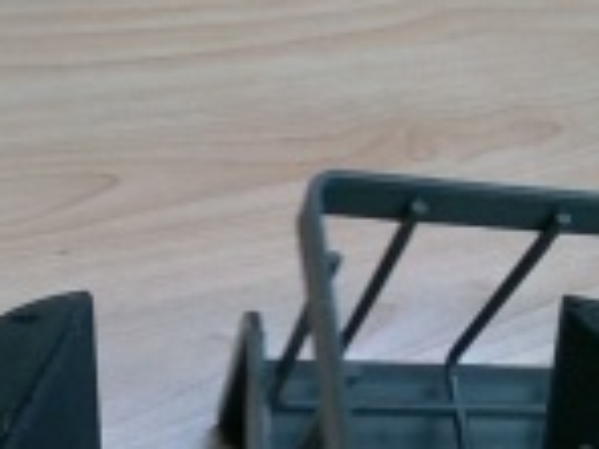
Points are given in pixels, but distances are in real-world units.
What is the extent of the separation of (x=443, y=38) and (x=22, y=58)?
15.7 cm

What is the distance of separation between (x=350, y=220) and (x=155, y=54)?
9.0 cm

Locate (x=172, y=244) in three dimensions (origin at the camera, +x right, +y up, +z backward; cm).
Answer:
(-3.8, -0.6, -26.1)

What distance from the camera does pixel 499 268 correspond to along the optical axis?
0.939 ft

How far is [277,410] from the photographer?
20.5 centimetres

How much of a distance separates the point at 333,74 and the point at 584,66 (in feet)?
0.345

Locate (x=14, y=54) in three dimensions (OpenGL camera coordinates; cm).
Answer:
(-9.5, 5.6, -29.2)

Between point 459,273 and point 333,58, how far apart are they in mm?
96

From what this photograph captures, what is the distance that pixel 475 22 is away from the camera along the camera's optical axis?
358 mm

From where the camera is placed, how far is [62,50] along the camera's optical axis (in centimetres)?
29.9

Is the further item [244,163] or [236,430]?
[244,163]

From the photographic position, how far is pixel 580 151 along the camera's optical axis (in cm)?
32.7

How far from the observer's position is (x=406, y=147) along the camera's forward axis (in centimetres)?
30.8

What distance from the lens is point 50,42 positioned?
0.299 meters

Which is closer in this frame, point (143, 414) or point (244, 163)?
point (143, 414)

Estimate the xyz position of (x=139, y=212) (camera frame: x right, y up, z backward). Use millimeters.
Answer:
(-49, 3, -266)

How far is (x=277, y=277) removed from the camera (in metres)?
0.263

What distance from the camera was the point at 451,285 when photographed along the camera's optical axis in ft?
0.910

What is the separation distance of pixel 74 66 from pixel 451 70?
0.137 meters

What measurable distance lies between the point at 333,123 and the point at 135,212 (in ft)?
0.263
